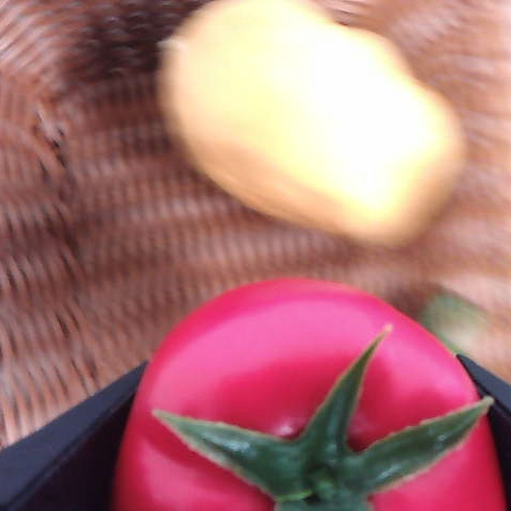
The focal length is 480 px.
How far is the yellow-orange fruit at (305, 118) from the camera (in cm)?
13.7
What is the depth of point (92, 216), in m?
0.183
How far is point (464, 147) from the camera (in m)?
0.165
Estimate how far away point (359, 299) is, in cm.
10.5
